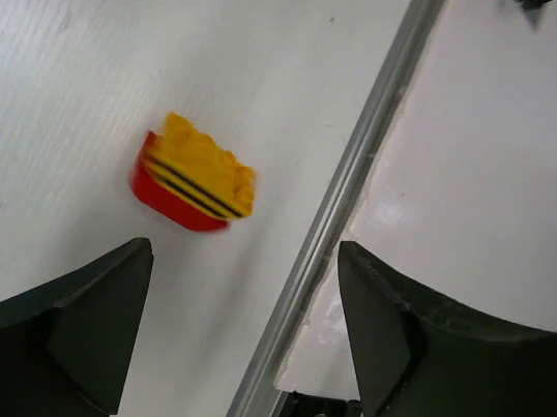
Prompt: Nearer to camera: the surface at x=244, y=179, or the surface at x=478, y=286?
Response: The surface at x=244, y=179, by the look of it.

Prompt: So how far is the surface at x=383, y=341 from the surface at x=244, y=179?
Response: About 0.178m, straight-line.

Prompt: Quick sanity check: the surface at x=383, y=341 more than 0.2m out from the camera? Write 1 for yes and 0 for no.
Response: 0

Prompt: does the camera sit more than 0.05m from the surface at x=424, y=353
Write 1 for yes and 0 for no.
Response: 1

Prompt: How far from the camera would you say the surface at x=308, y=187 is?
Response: 0.316m, roughly.

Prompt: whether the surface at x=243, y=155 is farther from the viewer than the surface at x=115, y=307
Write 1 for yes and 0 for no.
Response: 1

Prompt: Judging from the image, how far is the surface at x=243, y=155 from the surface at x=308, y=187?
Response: My estimate is 0.062m.

